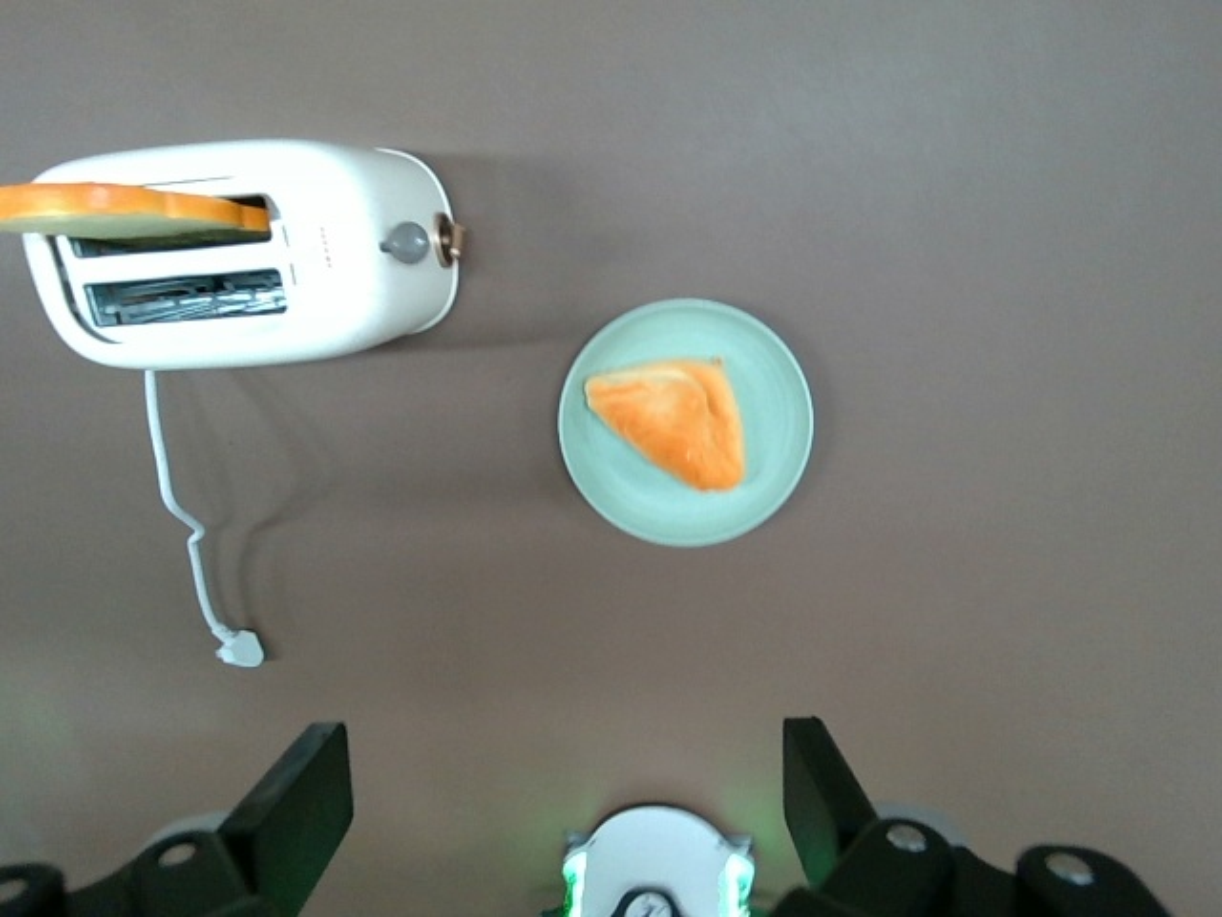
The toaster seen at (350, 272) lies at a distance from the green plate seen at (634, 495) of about 0.291 meters.
